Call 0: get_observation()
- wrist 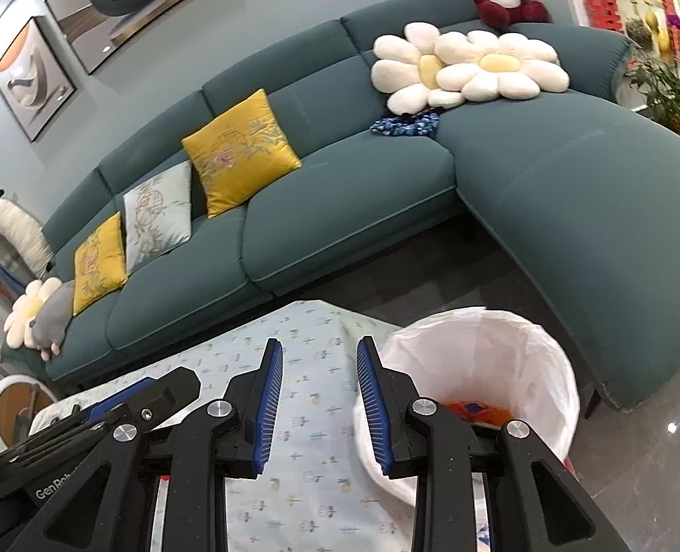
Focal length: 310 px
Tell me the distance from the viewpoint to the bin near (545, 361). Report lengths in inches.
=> 12.0 inches
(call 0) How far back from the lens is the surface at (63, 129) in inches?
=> 44.5 inches
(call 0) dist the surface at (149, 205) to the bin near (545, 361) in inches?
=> 55.2 inches
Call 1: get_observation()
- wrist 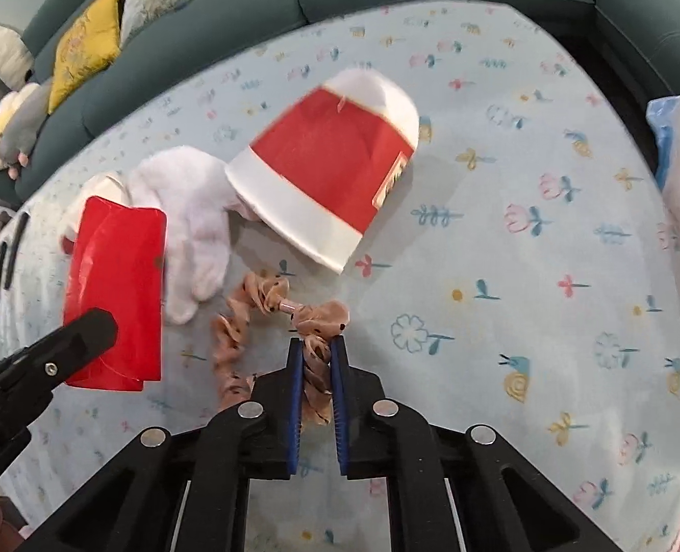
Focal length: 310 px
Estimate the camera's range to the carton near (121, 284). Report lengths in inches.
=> 5.1 inches
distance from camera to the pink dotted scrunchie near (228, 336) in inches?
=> 5.8 inches
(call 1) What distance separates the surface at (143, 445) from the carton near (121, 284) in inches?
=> 3.9 inches
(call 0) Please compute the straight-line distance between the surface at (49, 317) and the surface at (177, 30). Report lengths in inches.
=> 62.0 inches
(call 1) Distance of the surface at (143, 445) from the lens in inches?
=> 2.3 inches
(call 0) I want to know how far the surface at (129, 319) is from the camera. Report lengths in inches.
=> 39.5 inches
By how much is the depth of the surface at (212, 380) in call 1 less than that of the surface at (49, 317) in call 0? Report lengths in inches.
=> 36.6 inches
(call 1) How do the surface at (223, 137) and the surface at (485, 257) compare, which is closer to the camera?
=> the surface at (485, 257)
